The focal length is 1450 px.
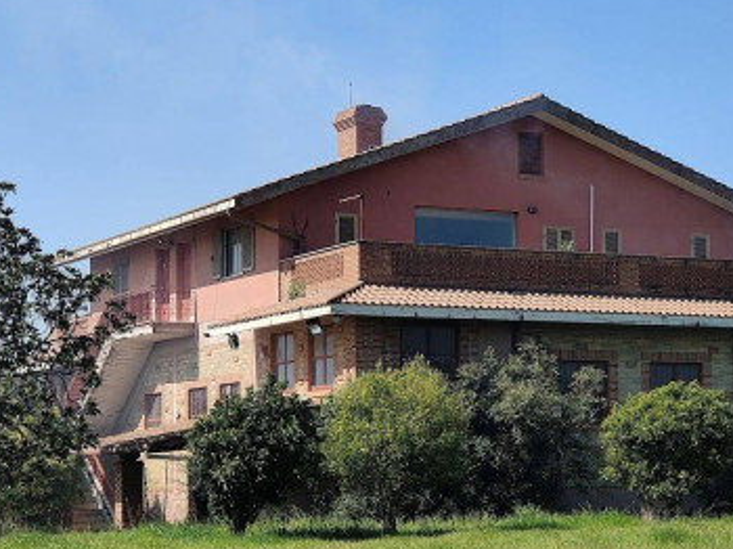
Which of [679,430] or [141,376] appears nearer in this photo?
[679,430]

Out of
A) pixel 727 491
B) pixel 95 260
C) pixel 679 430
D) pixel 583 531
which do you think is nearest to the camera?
pixel 583 531

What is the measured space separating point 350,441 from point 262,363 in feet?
26.4

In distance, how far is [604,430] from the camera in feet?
76.3

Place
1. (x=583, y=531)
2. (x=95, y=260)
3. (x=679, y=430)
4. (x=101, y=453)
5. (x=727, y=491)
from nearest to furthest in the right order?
(x=583, y=531) → (x=679, y=430) → (x=727, y=491) → (x=101, y=453) → (x=95, y=260)

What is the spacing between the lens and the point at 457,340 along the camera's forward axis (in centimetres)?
2546

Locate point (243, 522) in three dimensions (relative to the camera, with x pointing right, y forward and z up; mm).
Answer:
(-1733, 20445, -3513)

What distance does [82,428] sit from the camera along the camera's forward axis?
26.3 m

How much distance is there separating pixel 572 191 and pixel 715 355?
226 inches

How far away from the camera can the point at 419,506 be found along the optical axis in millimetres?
23159

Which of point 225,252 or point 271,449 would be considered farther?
point 225,252

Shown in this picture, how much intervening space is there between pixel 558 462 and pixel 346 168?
7.93 m

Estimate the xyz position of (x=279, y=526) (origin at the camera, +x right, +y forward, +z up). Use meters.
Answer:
(-1.29, 21.41, -3.74)

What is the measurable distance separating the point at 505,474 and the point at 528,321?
3.15 metres

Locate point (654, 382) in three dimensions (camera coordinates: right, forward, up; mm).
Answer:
(5466, 27247, -2045)

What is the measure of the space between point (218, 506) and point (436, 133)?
11688 millimetres

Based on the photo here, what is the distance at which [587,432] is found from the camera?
83.8ft

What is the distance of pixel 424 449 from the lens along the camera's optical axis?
67.2 feet

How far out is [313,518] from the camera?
2334 centimetres

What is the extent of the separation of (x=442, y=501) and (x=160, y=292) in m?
12.4

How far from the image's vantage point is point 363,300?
78.9 feet

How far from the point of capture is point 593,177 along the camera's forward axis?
32252mm

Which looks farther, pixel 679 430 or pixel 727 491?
pixel 727 491
